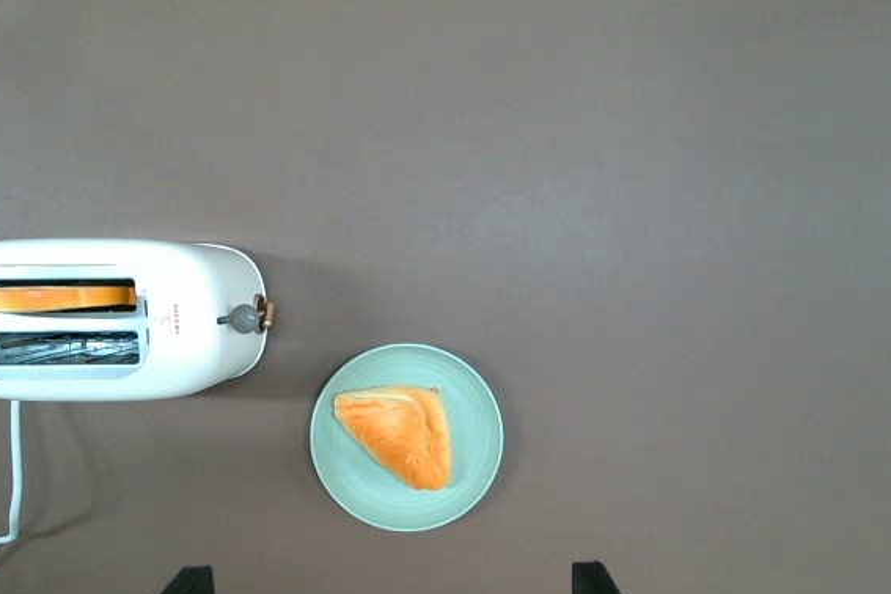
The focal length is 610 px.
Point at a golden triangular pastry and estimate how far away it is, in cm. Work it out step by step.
Position in the image: (396, 436)
Endpoints: (387, 387), (398, 476)
Size in pixels = √((398 − 387)² + (476 − 387)²) = 90 px
Real size ≈ 9.0 cm
Depth = focal length × real size ÷ size in pixels = 610 × 9.0 ÷ 90 = 61.0 cm
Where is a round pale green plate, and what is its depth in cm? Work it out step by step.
Position in the image: (470, 396)
Endpoints: (310, 437), (503, 437)
Size in pixels = 503 − 310 = 193 px
Real size ≈ 20.0 cm
Depth = focal length × real size ÷ size in pixels = 610 × 20.0 ÷ 193 = 63.2 cm
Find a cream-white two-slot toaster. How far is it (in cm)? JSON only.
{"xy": [187, 319], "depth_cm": 47.0}
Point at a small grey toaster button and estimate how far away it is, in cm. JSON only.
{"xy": [249, 316], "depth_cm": 50.2}
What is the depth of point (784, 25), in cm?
60.7
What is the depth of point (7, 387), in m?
0.474
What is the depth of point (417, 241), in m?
0.625
